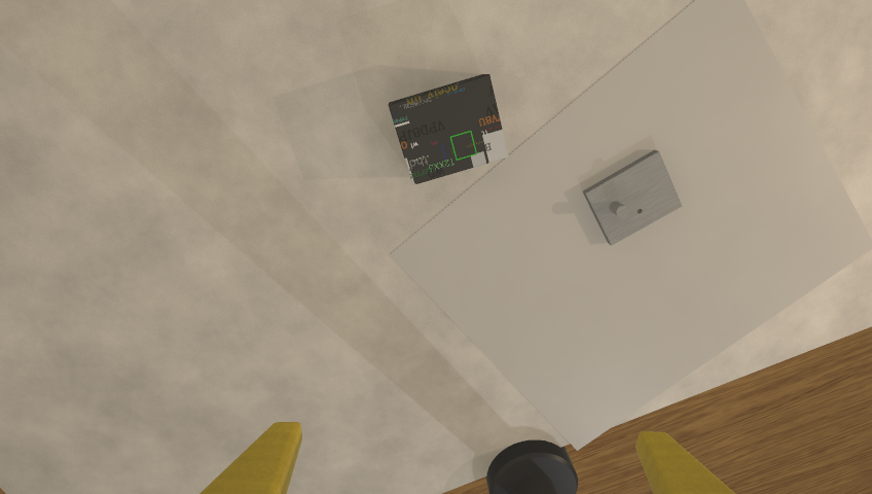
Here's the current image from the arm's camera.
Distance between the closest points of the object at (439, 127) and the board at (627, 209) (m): 0.078 m
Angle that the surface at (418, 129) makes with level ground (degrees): 0°
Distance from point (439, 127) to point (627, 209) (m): 0.166 m
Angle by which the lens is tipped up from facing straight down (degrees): 20°
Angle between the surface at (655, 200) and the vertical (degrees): 90°
